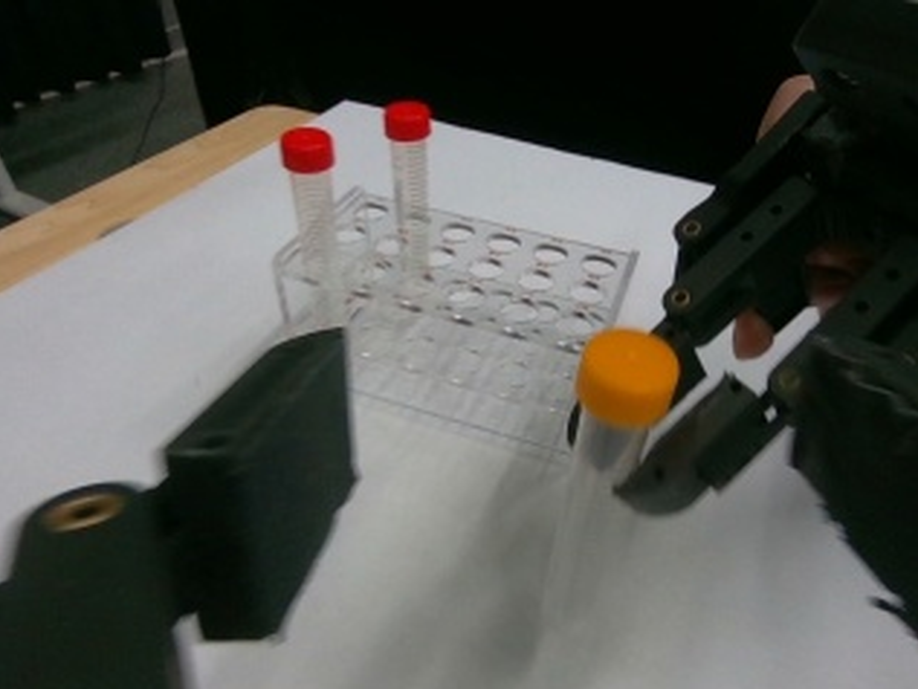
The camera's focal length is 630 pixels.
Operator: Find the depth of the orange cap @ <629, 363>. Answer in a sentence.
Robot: The orange cap @ <629, 363> is at a depth of 0.132 m.
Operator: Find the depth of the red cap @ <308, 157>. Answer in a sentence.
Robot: The red cap @ <308, 157> is at a depth of 0.247 m.
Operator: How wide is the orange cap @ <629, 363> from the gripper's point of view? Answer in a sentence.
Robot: For the orange cap @ <629, 363>, the width is 0.020 m.
